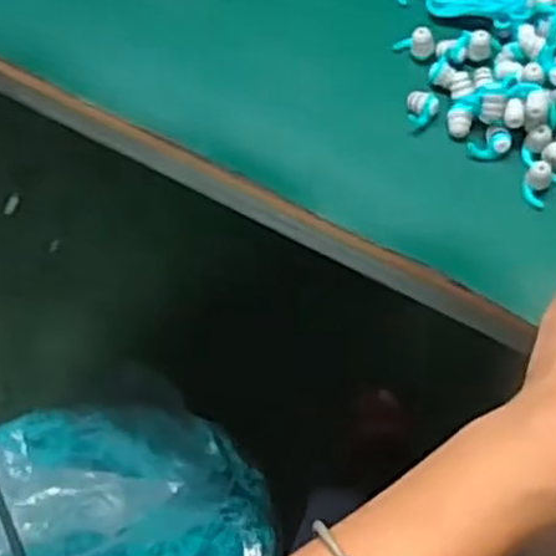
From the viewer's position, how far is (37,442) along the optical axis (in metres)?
0.860

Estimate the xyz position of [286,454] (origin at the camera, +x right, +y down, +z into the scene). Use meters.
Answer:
(0.012, 0.222, 1.044)

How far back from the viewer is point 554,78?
369mm

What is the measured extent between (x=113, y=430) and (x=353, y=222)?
1.726ft

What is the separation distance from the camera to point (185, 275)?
1.162 metres

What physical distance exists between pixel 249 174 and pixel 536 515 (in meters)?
0.198

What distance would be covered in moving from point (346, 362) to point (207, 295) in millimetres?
214

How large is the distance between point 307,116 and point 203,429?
0.509 m

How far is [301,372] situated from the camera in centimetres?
105.5

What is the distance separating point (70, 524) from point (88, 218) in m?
0.626

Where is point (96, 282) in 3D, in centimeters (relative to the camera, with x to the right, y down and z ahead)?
(-25.5, 1.0, 122.3)

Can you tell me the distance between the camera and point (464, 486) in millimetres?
286

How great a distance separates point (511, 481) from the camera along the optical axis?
11.17 inches

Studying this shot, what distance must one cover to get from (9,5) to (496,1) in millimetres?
242

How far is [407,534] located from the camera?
279 millimetres

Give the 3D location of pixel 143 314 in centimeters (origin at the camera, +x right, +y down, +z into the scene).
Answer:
(-18.6, 5.3, 120.1)

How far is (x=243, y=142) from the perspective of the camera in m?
0.404

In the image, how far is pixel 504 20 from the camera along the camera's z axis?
39.7cm
